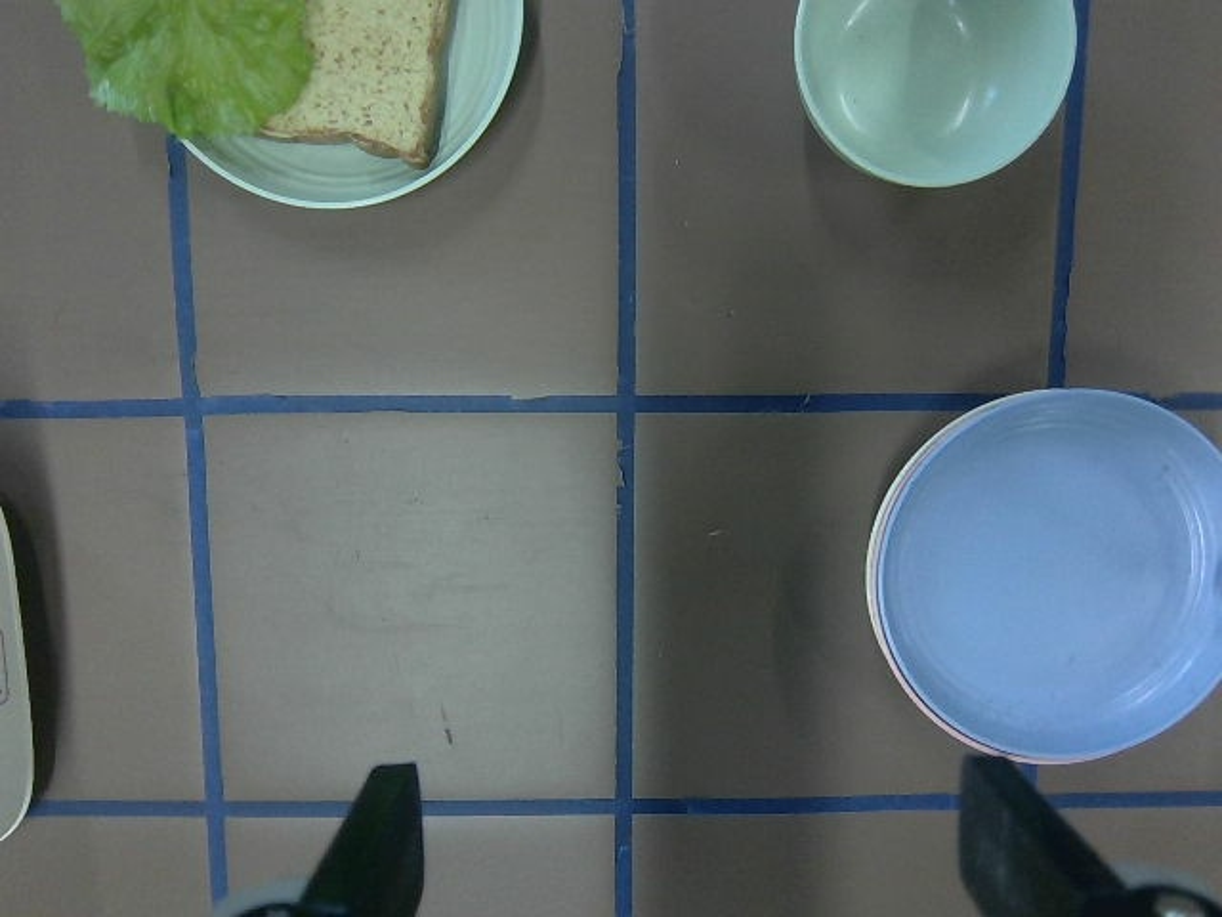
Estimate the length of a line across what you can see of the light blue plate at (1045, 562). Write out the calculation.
Real size ≈ 20.1 cm
Edges: (1044, 392), (1044, 761)
Apparent size = 761 − 392 = 369 px
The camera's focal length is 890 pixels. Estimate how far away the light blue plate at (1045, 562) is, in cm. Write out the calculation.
Depth = focal length × real size / apparent size = 890 × 20.1 / 369 = 48.5 cm
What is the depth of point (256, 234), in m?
0.481
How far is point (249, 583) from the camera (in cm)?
50.4
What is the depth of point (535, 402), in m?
0.495
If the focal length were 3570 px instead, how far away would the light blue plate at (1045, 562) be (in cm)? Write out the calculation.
Depth = focal length × real size / apparent size = 3570 × 20.1 / 369 = 194.5 cm
